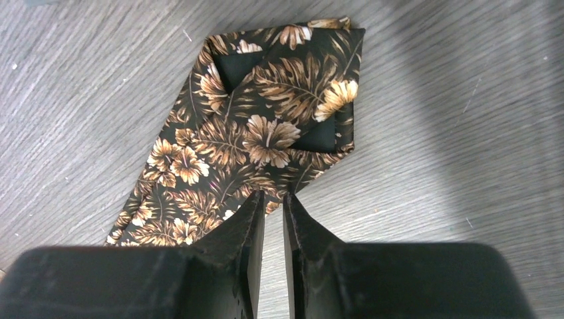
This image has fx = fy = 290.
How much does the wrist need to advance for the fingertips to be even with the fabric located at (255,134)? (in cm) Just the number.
1.1
